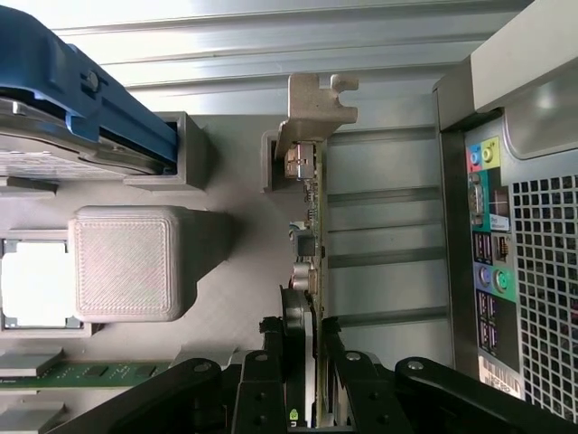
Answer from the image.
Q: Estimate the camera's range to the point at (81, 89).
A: About 9.6 centimetres
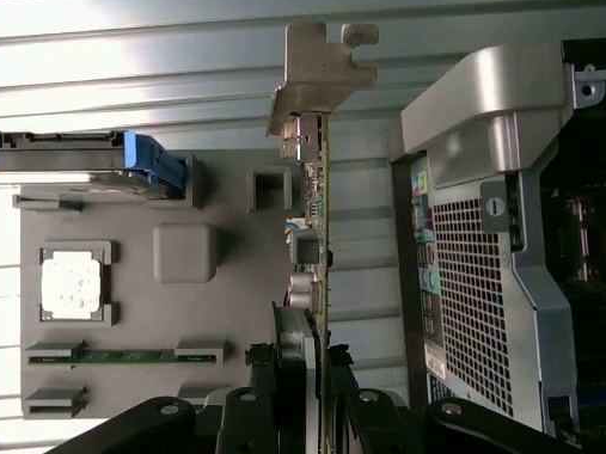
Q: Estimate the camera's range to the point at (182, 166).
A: About 31.7 centimetres
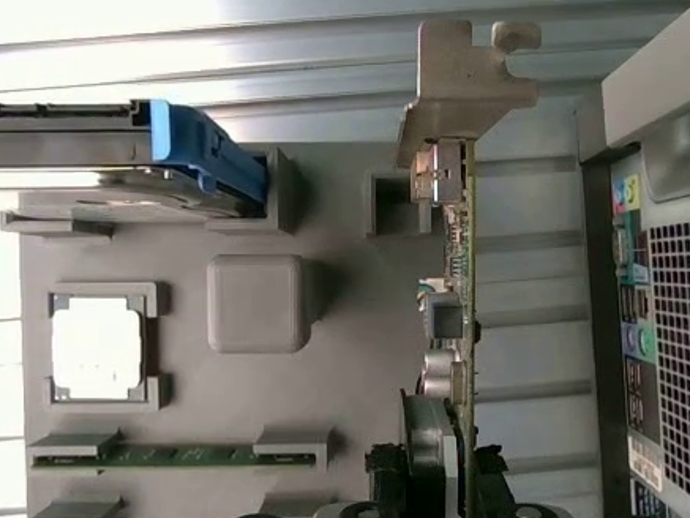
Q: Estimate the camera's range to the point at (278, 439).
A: About 30.6 centimetres
